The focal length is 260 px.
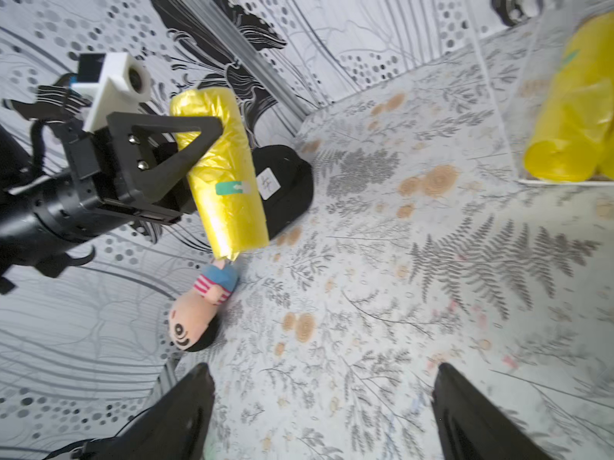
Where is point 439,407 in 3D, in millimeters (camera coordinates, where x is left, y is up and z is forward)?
(-48, -59, 89)

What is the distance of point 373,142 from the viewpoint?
0.466 m

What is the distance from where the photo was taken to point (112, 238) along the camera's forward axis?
0.593m

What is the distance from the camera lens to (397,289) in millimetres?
297

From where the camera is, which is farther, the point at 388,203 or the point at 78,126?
the point at 388,203

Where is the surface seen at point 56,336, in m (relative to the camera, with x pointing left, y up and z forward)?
(0.505, -0.201, 0.555)

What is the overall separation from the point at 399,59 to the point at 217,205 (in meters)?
0.503

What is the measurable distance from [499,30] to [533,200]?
31.6 centimetres

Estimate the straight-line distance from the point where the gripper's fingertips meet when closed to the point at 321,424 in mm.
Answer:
251

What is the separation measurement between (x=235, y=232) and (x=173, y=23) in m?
0.640

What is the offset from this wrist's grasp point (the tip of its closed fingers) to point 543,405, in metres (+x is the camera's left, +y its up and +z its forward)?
(-0.162, -0.066, 0.078)

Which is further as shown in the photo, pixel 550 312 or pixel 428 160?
pixel 428 160

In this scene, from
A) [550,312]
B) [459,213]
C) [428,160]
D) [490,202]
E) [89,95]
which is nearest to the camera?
[550,312]

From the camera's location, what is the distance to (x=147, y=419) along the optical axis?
71mm

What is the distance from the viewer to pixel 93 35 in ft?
1.752

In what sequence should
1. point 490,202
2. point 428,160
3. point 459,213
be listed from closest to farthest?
1. point 490,202
2. point 459,213
3. point 428,160

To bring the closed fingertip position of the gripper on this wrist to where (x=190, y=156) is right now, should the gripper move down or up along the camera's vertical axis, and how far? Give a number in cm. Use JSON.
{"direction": "up", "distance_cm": 10.6}

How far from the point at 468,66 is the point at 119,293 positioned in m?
0.794

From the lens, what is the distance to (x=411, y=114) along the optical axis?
1.382 ft

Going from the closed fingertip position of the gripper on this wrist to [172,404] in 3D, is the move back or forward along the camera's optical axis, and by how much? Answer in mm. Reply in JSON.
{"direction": "back", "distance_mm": 19}

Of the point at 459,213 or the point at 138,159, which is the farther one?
the point at 459,213

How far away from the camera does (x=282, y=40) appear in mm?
621

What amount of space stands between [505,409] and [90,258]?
0.721 m

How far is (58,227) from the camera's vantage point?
227mm

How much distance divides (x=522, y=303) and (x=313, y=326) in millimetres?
246

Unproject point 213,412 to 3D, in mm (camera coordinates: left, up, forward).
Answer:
(154, -285, 443)

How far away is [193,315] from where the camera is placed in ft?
1.691
